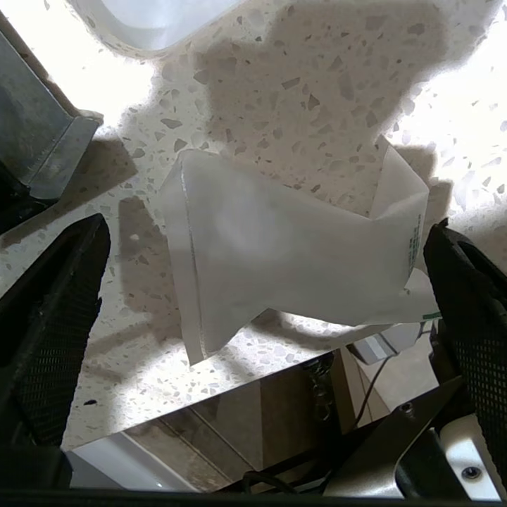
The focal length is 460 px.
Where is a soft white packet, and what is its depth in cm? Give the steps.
Position in the image: (286, 260)
Endpoints: (171, 261), (425, 217)
Size in pixels = sqrt((425 - 171)**2 + (261 - 217)**2) = 258 px
Physical size ~ 8.4 cm
Distance = focal length * physical size / size in pixels = 460 * 8.4 / 258 = 15.0 cm
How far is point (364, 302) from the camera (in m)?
0.158
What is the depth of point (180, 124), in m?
0.136
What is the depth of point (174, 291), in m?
0.174
